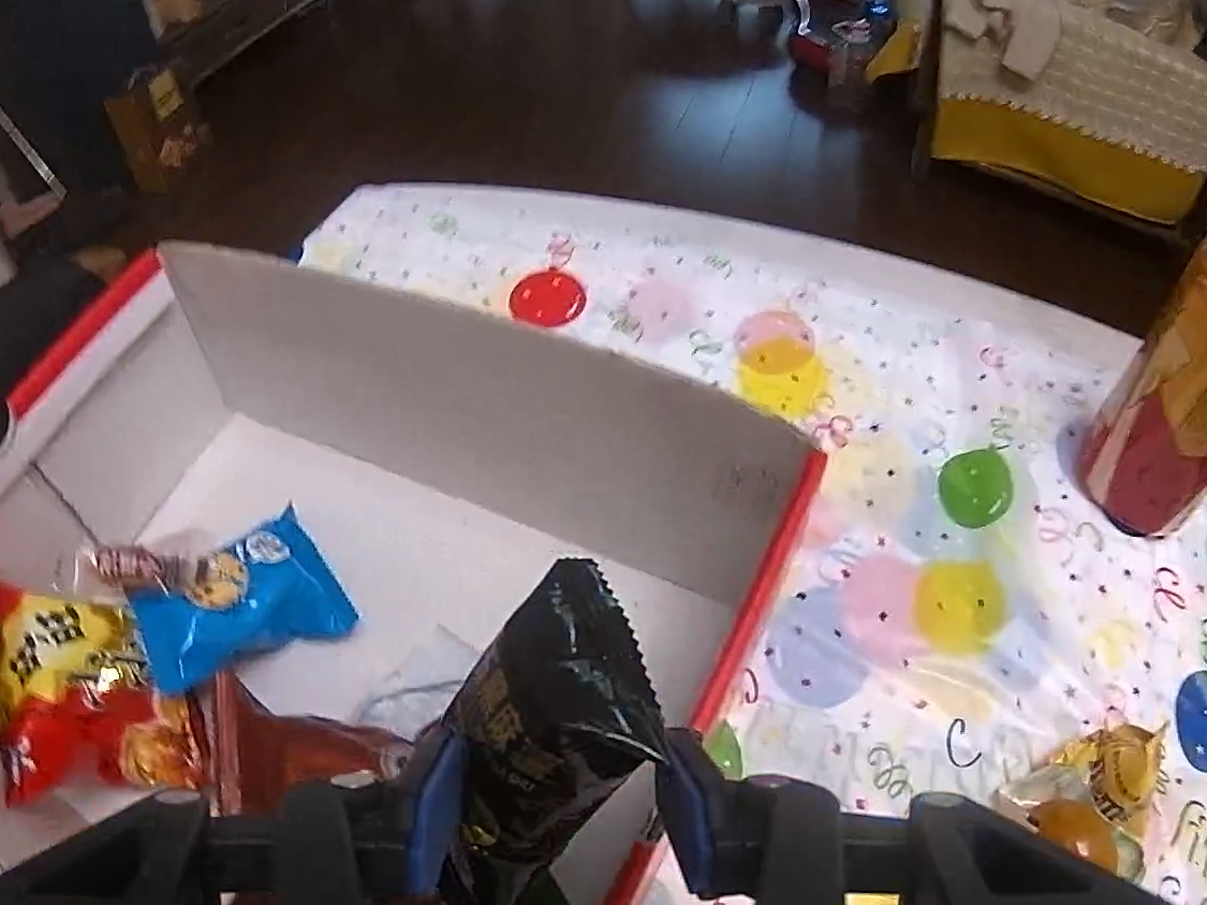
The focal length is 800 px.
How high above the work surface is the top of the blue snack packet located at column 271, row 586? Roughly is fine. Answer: It reaches 5cm.
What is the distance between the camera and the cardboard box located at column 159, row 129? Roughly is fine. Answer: The camera is 171cm from the cardboard box located at column 159, row 129.
